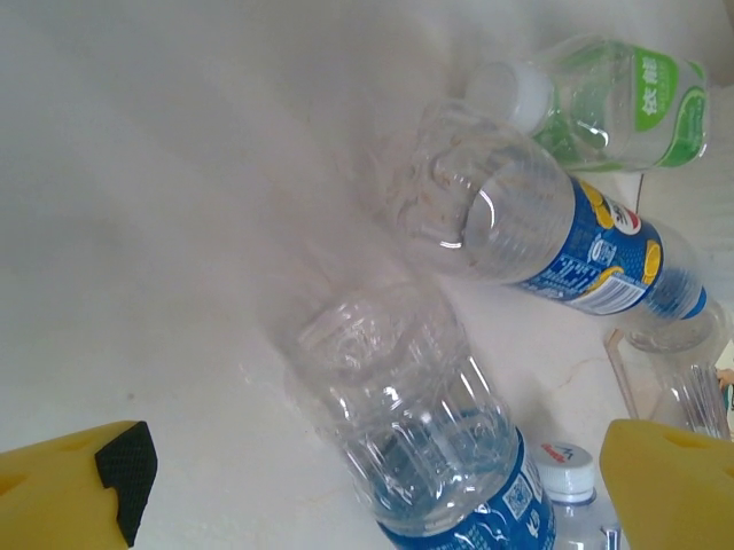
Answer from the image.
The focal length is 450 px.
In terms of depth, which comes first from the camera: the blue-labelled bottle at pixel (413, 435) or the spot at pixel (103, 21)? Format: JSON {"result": "spot at pixel (103, 21)"}
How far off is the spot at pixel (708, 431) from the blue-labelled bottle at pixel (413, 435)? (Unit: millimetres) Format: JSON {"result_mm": 211}
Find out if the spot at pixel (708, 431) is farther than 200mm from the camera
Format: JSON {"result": true}
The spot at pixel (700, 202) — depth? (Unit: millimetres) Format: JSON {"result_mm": 277}
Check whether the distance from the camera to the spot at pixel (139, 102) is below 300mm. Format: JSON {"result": true}
